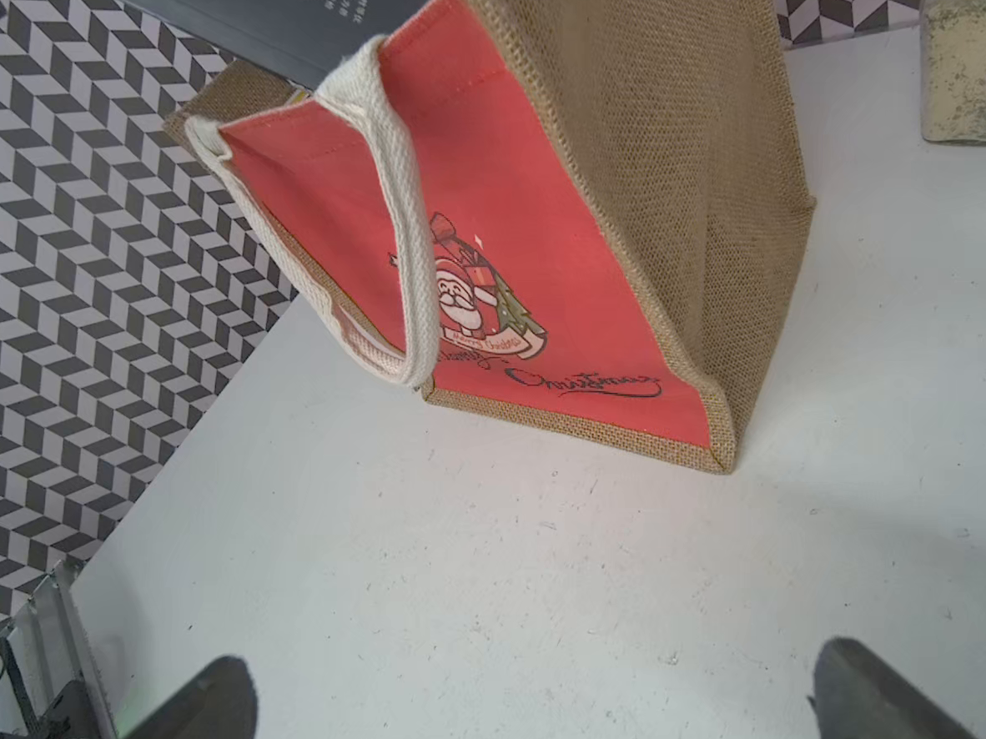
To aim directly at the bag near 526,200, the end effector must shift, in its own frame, up.
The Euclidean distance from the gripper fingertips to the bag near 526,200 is 151mm.
